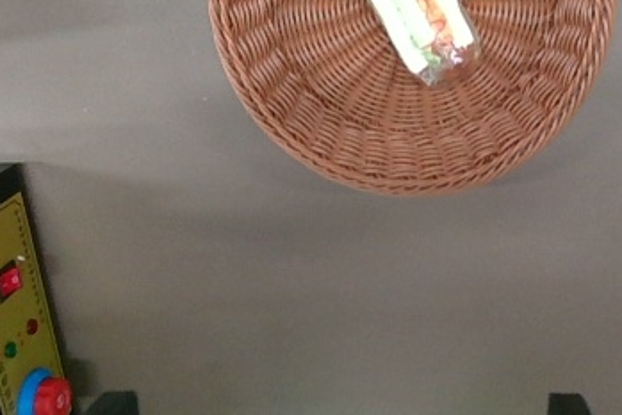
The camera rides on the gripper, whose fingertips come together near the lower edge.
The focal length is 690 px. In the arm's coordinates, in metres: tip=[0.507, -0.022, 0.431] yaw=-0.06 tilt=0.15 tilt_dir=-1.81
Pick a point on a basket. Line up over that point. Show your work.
Basket: at (291, 86)
Going straight down, the gripper lands at: (396, 85)
Error right in the image ~ -0.084 m
Error up in the image ~ 0.001 m
Image right, in the arm's axes = (cos(yaw), sin(yaw)) = (cos(-0.06), sin(-0.06)) = (0.998, -0.060)
Image up, in the arm's axes = (-sin(yaw), cos(yaw)) = (0.060, 0.998)
Move = error right * image right + error up * image up = -0.084 * (0.998, -0.060) + 0.001 * (0.060, 0.998) = (-0.084, 0.006) m
Target = tip + move = (0.507, -0.022) + (-0.084, 0.006) = (0.423, -0.016) m
Length of the move = sqrt((-0.084)**2 + 0.006**2) = 0.084 m
Lined up before the move (within 0.02 m)? 0.084 >= 0.02, so no
